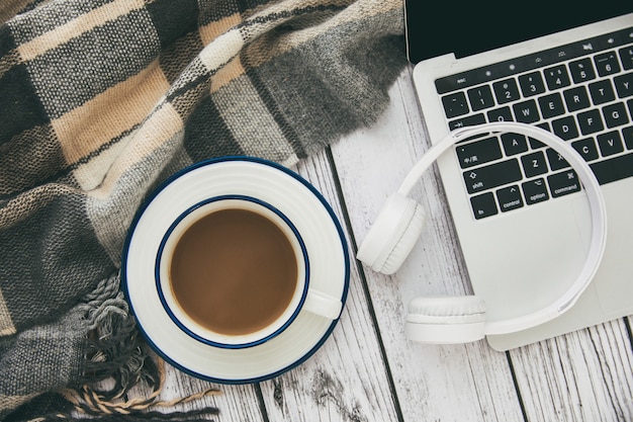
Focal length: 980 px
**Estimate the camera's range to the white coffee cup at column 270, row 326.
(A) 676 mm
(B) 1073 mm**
(A) 676 mm

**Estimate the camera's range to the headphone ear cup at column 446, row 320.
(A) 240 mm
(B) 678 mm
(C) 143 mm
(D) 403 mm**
(B) 678 mm

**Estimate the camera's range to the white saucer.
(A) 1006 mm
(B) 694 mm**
(B) 694 mm

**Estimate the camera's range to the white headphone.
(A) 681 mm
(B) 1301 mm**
(A) 681 mm

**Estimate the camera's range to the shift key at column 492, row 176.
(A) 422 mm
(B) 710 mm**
(B) 710 mm

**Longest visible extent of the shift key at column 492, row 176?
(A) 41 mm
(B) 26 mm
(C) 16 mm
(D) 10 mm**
(A) 41 mm

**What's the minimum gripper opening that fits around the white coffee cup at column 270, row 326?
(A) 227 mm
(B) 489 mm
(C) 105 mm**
(C) 105 mm

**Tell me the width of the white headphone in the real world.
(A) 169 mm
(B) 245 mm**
(A) 169 mm

